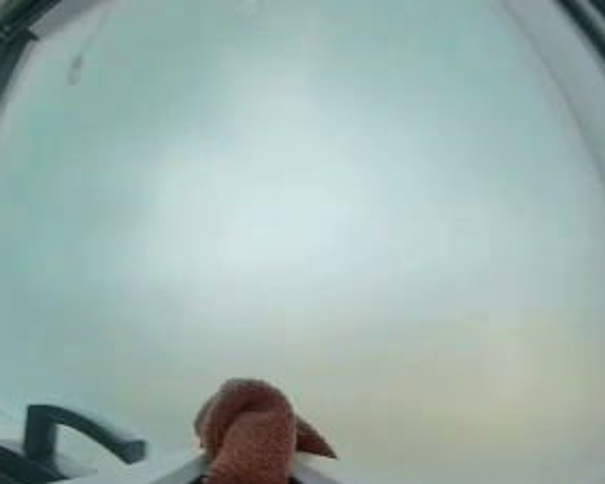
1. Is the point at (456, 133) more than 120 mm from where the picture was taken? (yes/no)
Yes
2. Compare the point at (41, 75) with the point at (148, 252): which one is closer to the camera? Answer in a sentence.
Of the point at (41, 75) and the point at (148, 252), nearest the camera position is the point at (148, 252).
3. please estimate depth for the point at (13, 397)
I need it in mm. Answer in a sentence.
The distance from the camera to the point at (13, 397) comes out to 215 mm.
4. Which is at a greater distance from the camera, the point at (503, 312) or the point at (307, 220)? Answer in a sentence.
Between the point at (503, 312) and the point at (307, 220), the one lying at greater depth is the point at (307, 220).
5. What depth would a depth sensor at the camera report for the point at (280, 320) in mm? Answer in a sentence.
The point at (280, 320) appears at a camera distance of 193 mm.
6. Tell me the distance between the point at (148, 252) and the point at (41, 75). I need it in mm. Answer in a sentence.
The 3D distance between the point at (148, 252) and the point at (41, 75) comes to 500 mm.
